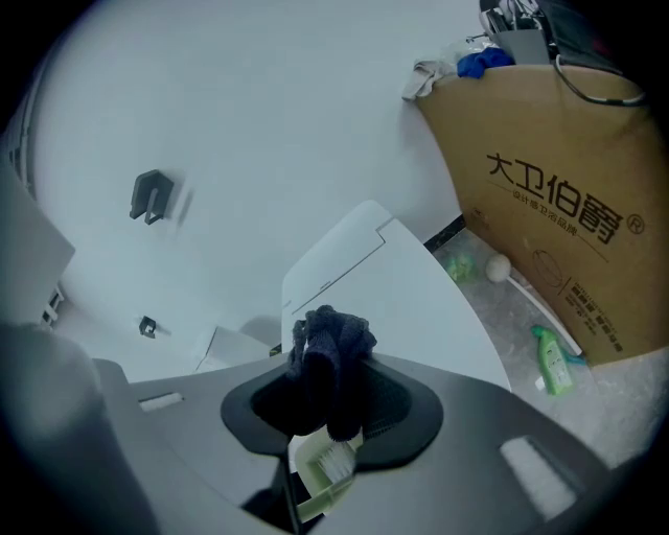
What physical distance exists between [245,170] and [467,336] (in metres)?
0.62

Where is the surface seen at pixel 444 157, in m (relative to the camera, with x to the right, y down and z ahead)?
(0.382, -0.402, 0.414)

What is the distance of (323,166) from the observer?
1.401ft

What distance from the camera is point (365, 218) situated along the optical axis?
1.234 feet

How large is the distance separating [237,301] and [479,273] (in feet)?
3.77

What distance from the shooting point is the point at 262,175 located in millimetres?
412

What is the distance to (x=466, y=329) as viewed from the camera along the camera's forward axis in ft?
0.47

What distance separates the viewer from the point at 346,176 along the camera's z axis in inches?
17.91

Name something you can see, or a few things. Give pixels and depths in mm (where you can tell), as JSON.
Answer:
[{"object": "white ball-ended stick", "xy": [500, 269]}, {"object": "green bottle", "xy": [551, 359]}, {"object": "dark blue cloth", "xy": [328, 359], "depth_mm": 83}, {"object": "cardboard box", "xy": [553, 210]}]

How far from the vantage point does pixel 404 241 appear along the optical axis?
271 millimetres

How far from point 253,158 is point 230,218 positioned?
223mm

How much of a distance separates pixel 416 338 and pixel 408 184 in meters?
0.53

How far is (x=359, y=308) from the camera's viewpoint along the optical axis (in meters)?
0.27

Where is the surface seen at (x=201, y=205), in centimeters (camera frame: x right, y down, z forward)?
(-46.5, -23.0, 42.4)

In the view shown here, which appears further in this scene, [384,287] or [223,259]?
[223,259]

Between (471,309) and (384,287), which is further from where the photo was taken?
(384,287)

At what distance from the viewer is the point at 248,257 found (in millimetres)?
598
